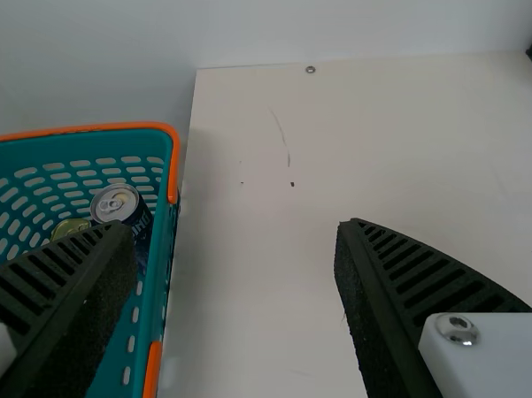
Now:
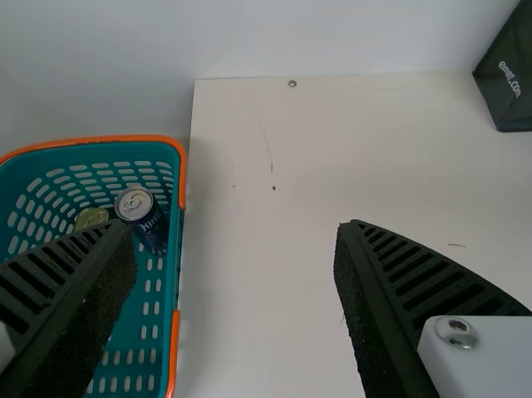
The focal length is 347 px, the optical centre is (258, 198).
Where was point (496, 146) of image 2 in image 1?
out of view
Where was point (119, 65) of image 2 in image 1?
[110, 53]
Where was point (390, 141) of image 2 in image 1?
[435, 129]
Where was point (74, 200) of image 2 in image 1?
[52, 209]
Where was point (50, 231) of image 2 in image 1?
[16, 244]
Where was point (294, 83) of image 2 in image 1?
[312, 69]
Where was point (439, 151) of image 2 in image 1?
[499, 139]
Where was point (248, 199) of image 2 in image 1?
[259, 198]
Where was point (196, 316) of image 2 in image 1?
[189, 352]
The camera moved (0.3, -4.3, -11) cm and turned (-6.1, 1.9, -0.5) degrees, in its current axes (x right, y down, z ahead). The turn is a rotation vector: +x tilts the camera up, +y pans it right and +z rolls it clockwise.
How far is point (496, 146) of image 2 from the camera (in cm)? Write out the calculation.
Match in image 1: out of view, so can't triangulate
Depth by eye: about 52.8 cm
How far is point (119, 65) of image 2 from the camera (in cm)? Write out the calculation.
Match in image 1: (110, 53)
Lens distortion: small
Corrected for the turn = (110, 53) rotated by (6.1, -1.9, 0.5) degrees = (89, 3)
Disparity in y = 3 - 65 = -62 px
Pixels from centre = 3 - 198 = -195 px
Depth = (focal length * move down - pixels from centre * move ahead) / disparity = (347 * (-4.3) - (-195) * (-11)) / (-62) = (-1492.1 - 2145) / (-62) = -3637.1 / (-62) = 58.7 cm
